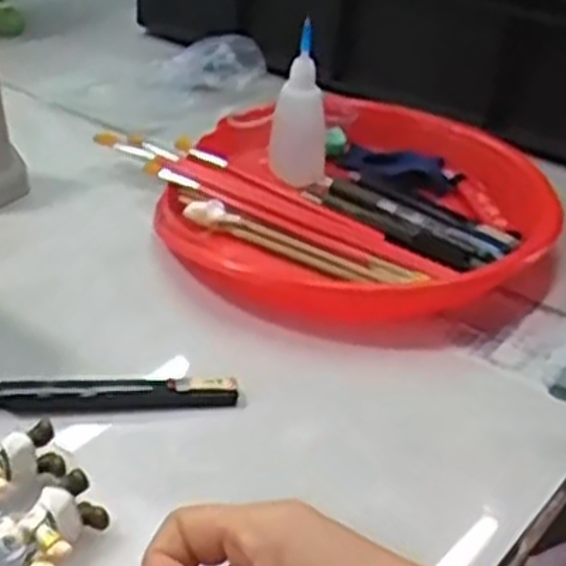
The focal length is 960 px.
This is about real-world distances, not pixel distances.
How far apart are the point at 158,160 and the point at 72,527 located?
316mm

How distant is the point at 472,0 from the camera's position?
2.327 ft

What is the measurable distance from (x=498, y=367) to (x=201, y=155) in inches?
9.99

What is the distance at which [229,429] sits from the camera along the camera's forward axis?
17.96 inches

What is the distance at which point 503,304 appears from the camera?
56.3 centimetres

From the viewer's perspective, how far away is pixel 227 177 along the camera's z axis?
0.629 meters

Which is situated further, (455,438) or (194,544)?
(455,438)

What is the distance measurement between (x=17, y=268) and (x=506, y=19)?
38.8 cm

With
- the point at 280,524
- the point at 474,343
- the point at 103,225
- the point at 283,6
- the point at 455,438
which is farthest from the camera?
the point at 283,6

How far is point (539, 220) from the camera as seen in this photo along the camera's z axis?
1.981ft

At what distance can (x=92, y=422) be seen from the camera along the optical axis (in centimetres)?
44.2

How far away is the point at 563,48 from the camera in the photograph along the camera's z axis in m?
0.692

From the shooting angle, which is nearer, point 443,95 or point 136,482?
point 136,482

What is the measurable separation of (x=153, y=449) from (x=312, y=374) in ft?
0.319

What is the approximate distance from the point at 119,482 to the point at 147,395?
0.174 ft

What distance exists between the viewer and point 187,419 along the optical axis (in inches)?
17.88

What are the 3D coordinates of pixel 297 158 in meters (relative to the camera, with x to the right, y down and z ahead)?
(0.009, -0.083, 0.651)

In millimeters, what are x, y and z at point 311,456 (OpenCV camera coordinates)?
(13, 82, 453)

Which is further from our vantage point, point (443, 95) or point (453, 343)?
point (443, 95)

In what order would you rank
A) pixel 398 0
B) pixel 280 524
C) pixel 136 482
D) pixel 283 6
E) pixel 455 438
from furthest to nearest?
pixel 283 6 > pixel 398 0 > pixel 455 438 > pixel 136 482 > pixel 280 524

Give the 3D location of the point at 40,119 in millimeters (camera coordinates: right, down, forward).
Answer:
(-193, -130, 750)

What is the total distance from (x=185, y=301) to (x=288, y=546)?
0.882 ft

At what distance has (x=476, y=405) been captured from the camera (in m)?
0.489
